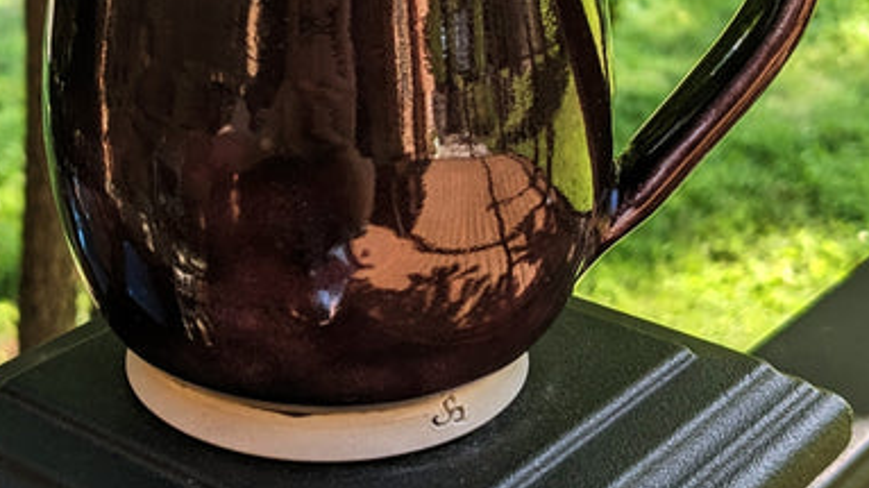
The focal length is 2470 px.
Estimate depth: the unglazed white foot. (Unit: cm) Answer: 35.8 cm.
